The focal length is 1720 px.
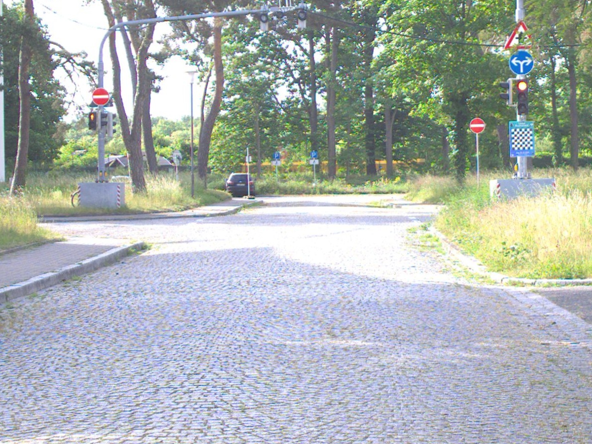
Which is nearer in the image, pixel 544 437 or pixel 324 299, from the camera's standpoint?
pixel 544 437

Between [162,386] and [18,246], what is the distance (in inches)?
717

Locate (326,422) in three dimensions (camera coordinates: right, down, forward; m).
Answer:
(0.18, 1.19, 10.36)

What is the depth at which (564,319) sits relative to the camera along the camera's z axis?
17634 millimetres

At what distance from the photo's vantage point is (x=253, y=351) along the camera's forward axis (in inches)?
556

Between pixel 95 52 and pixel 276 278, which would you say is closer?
pixel 276 278

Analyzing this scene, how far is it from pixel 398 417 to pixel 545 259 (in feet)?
46.1

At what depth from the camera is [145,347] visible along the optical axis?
1475cm

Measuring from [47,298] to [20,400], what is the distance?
9.77m

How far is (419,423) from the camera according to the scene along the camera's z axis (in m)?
10.2

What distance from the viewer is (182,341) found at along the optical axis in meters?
15.1

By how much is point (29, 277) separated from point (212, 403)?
12.8 m

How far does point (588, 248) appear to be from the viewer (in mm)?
23436

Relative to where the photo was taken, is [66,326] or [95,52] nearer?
[66,326]

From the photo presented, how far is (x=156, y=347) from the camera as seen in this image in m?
14.7

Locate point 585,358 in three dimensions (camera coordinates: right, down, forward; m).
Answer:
(2.41, 1.12, 14.26)

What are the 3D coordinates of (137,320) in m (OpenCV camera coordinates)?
(-1.61, 0.99, 17.56)

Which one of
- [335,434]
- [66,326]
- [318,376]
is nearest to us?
[335,434]

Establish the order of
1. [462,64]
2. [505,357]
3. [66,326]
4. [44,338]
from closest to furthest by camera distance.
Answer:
[505,357] < [44,338] < [66,326] < [462,64]

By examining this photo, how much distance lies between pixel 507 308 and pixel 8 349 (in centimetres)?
604

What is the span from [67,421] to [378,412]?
6.33 feet

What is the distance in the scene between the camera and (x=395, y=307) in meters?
18.4

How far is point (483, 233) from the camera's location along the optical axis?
1208 inches
